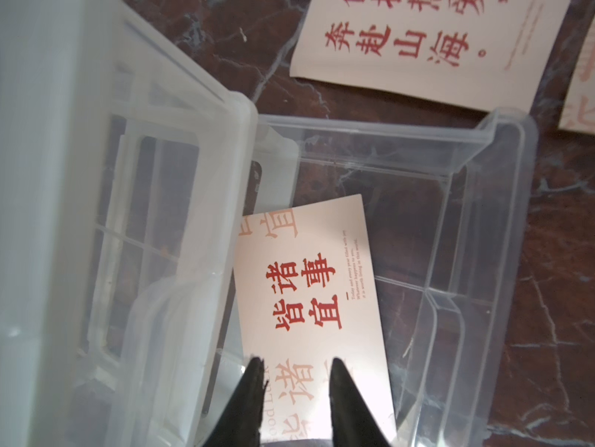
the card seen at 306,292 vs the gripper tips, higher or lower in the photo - higher
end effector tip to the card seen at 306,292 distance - 7.4 cm
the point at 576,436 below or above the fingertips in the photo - below
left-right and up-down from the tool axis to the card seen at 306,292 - right: 0.7 cm, then down: 2.5 cm
